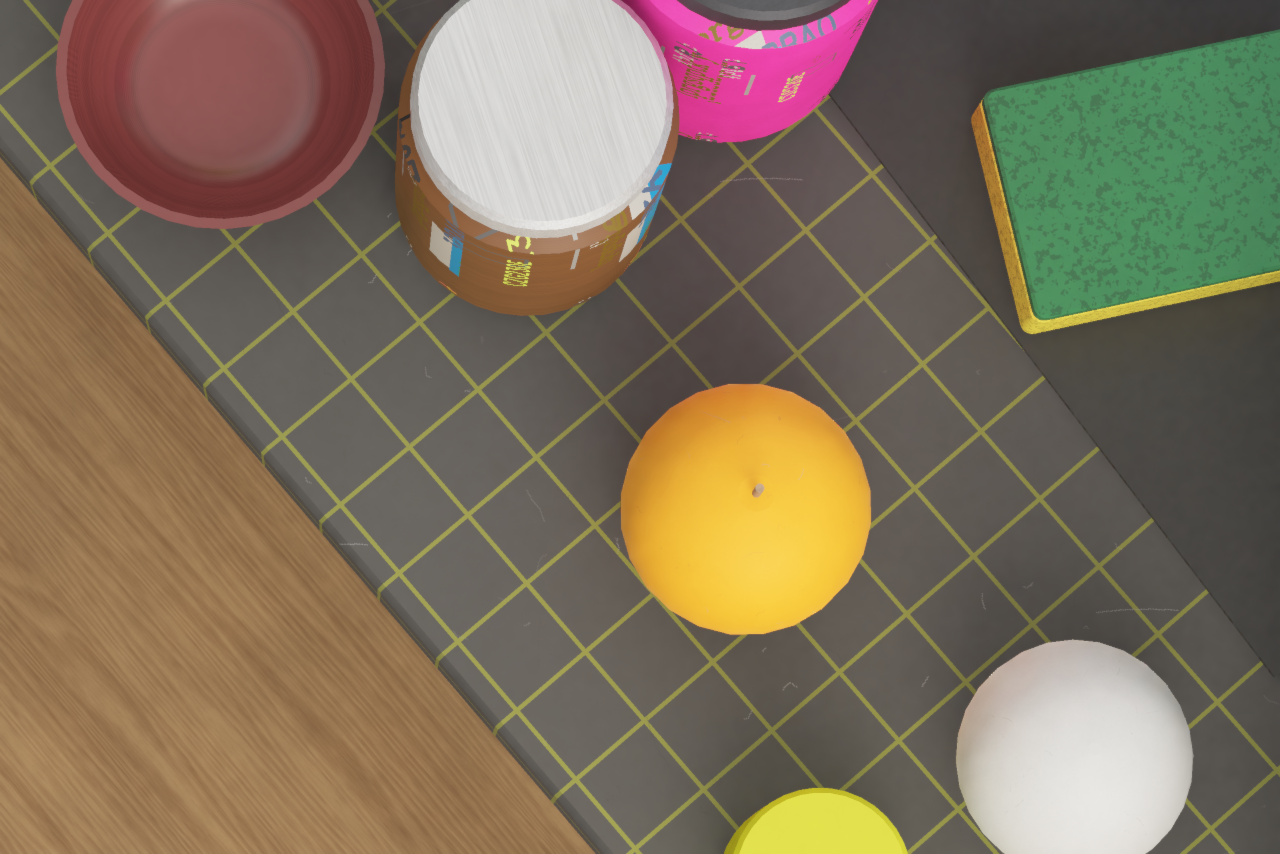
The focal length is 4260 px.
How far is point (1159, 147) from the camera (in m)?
1.237
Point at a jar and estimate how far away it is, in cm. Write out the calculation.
Location: (533, 149)
Edge pixels: (396, 158), (672, 158)
Apparent size = 672 - 396 = 276 px
Real size ≈ 7.5 cm
Distance = focal length × real size / apparent size = 4260 × 7.5 / 276 = 115.8 cm
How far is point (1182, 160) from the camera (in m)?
1.237
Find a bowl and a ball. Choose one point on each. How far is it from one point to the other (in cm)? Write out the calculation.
Bowl: pixel (220, 101), depth ≈ 124.8 cm
Ball: pixel (1074, 753), depth ≈ 117.2 cm
Offset in the image plane ≈ 30.5 cm
Depth offset = 124.8 - 117.2 = 7.6 cm
Distance = √(offset in the image plane² + depth offset²) = √(30.5² + 7.6²) = 31.4 cm
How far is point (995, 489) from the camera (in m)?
1.250
